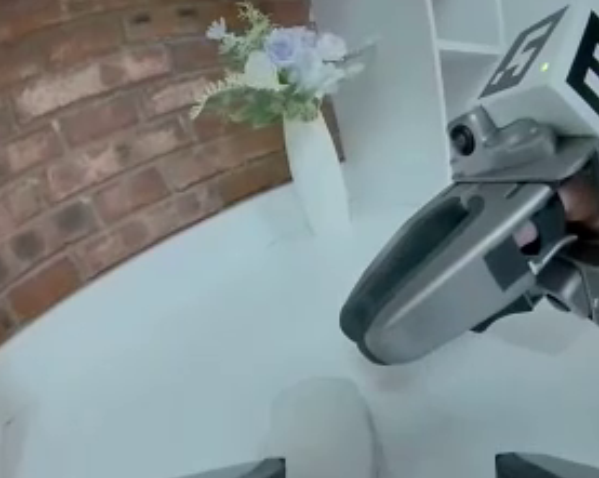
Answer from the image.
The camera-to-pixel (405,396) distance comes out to 20.5 cm.
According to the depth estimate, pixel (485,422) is 16.1 cm from the camera.
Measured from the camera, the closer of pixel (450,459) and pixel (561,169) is pixel (561,169).
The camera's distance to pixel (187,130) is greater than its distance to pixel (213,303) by 11.7 cm.
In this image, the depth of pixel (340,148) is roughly 66.7 cm.
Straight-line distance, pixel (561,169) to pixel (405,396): 18.0 cm.
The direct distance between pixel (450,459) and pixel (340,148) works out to 60.6 cm.
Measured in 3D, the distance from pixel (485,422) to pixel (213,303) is 36.3 cm.
